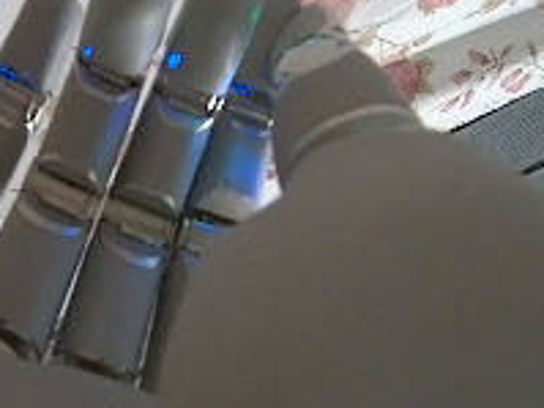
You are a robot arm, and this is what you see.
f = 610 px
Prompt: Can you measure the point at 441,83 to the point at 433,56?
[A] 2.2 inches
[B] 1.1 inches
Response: B

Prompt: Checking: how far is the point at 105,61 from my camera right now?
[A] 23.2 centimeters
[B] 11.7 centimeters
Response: B

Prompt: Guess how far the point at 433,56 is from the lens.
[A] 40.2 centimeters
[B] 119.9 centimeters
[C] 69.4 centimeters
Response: C

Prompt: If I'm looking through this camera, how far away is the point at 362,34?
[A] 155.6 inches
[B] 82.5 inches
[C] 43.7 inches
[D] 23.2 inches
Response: D

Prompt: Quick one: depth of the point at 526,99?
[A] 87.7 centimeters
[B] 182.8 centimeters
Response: B

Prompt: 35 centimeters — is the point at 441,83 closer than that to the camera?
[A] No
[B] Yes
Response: A

